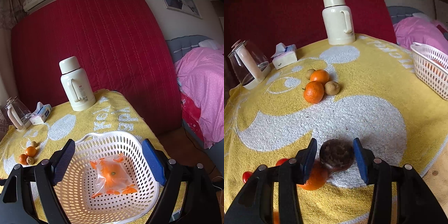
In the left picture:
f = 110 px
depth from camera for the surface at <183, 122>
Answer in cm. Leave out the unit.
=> 103.2
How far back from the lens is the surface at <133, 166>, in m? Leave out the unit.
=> 0.179
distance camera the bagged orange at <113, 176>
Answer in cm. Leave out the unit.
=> 15.1
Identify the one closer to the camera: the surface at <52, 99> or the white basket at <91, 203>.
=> white basket at <91, 203>
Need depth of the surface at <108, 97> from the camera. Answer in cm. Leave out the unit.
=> 51.1
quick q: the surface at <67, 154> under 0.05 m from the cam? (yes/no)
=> No.
